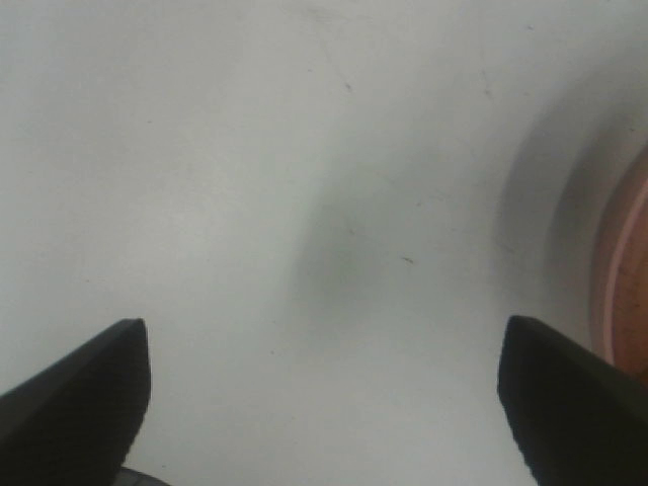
How far back from the lens is pixel column 475, row 311 in m? Answer in a sentence.
Answer: I'd say 0.231 m.
How far back from the lens is pixel column 638, row 344 in m? Answer in a sentence.
Answer: I'd say 0.225 m.
How far back from the lens is pixel column 367, row 84 in m? Answer in a sentence.
Answer: I'd say 0.220 m.
How far back from the lens is pixel column 525, row 386 in m? Answer in a sentence.
Answer: I'd say 0.108 m.
How far back from the lens is pixel column 366, row 302 in m? Answer in a sentence.
Answer: I'd say 0.232 m.
